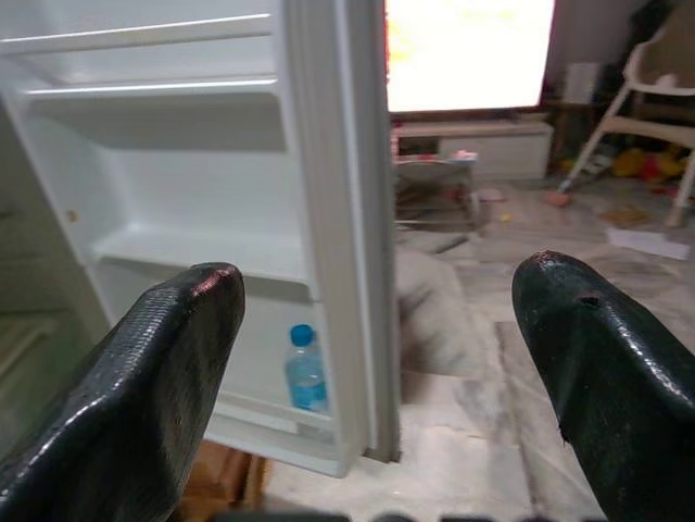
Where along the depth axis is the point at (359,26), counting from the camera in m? approximately 0.434 m
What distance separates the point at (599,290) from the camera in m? approximately 0.076 m
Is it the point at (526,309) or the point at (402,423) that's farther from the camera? the point at (402,423)
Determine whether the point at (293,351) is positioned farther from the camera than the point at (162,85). yes
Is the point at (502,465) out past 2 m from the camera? no
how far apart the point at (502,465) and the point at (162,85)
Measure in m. approximately 0.973 m
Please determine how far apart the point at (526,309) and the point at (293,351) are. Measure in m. approximately 0.556 m
